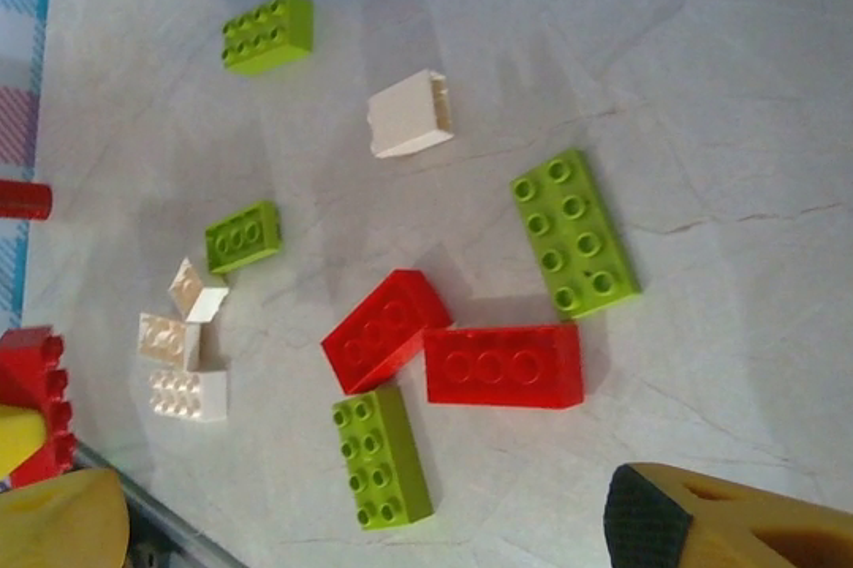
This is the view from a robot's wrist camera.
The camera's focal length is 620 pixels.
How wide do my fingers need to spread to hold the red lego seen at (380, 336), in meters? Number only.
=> 0.035
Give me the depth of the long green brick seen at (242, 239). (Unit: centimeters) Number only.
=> 38.9
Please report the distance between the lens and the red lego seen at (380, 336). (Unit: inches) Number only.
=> 11.7
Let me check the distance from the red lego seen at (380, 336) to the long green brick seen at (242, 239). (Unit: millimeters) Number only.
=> 132
